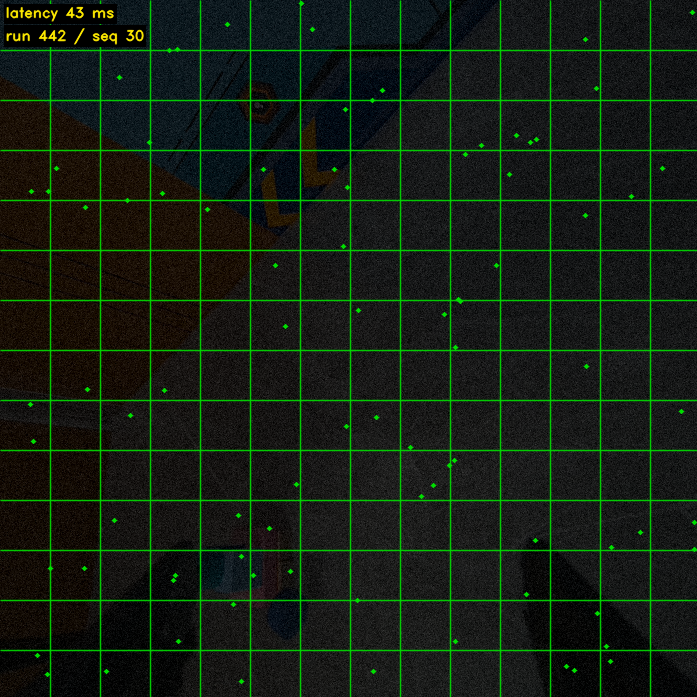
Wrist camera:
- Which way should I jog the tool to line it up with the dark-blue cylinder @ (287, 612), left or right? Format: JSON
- {"answer": "left"}
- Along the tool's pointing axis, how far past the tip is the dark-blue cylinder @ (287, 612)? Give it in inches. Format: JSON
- {"answer_in": 5.1}
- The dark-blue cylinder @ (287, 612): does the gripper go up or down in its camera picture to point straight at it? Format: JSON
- {"answer": "down"}
